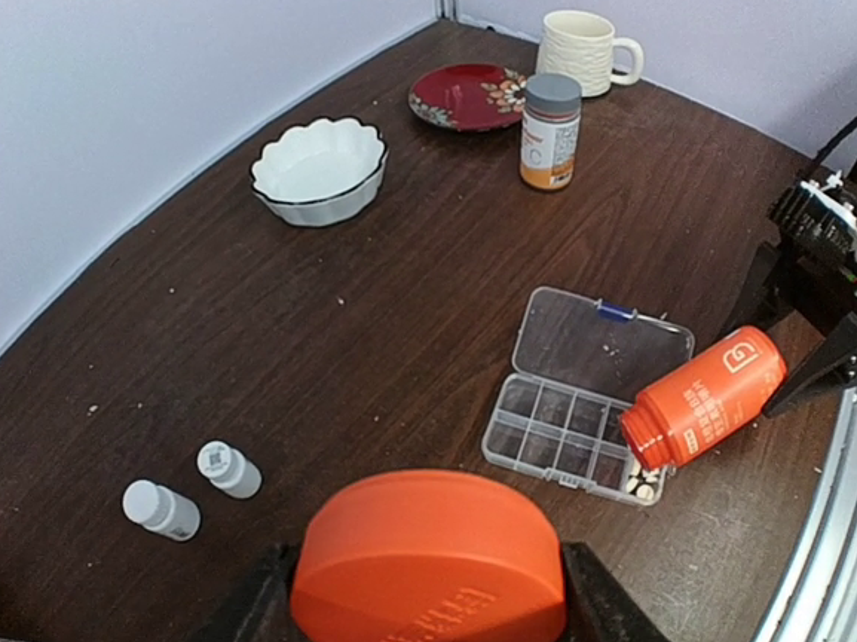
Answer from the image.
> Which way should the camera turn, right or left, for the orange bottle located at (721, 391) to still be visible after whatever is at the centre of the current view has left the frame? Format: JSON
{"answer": "right"}
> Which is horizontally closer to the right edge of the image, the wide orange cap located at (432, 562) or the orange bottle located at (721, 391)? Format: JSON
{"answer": "the orange bottle"}
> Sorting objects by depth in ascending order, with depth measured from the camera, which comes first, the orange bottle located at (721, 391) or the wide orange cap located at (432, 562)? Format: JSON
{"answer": "the wide orange cap"}
